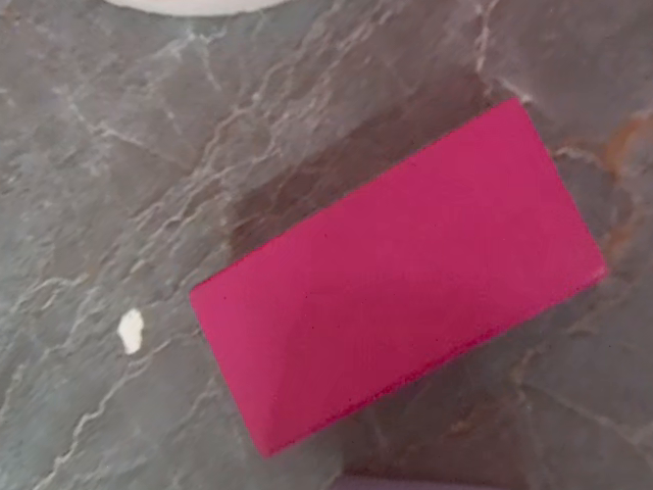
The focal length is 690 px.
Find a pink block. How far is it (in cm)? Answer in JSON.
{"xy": [453, 245], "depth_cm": 10.3}
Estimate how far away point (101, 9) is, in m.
0.13
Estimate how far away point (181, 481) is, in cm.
12.6
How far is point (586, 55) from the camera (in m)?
0.12
